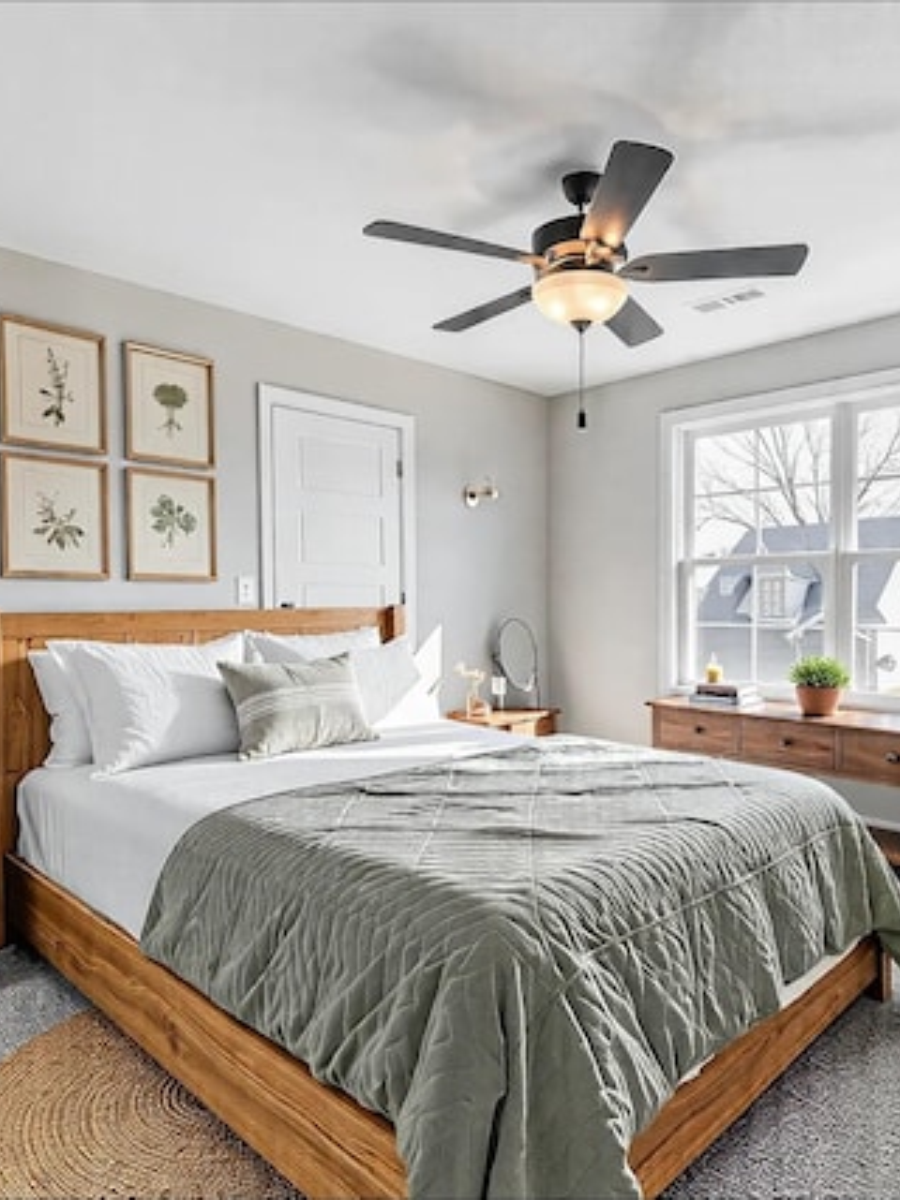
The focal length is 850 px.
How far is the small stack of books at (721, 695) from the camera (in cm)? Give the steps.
Edge pixels: (687, 694), (764, 699)
Actual size ≈ 38.1 cm
Size in pixels = sqrt((764 - 687)^2 + (699 - 694)^2) = 77 px
Distance = focal length * actual size / size in pixels = 850 * 38.1 / 77 = 420.6 cm
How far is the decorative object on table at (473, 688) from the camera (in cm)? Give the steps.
Edge pixels: (469, 665), (474, 720)
Actual size ≈ 30.9 cm
Size in pixels = sqrt((474 - 469)^2 + (720 - 665)^2) = 55 px
Distance = focal length * actual size / size in pixels = 850 * 30.9 / 55 = 477.5 cm
